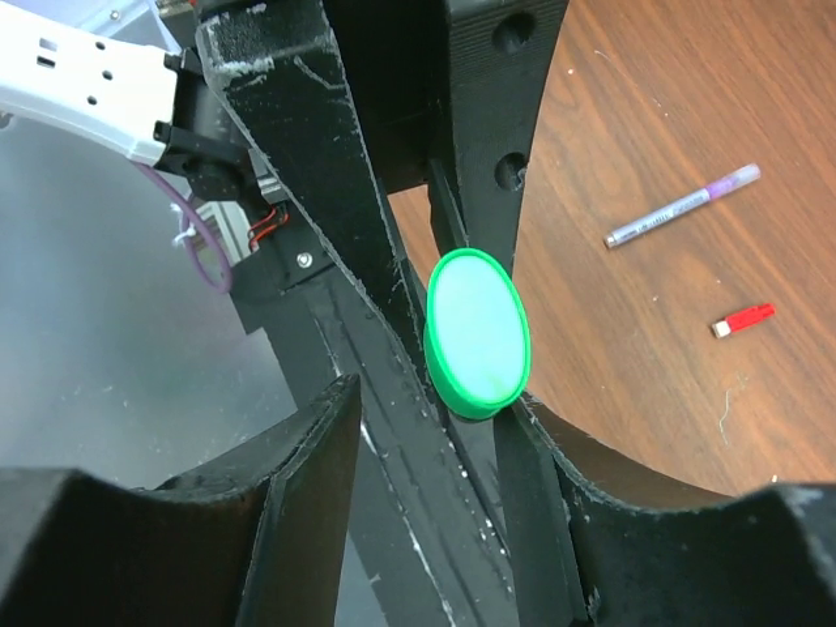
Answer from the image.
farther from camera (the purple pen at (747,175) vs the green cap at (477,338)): the purple pen
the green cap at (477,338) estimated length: 38mm
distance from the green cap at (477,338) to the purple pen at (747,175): 370mm
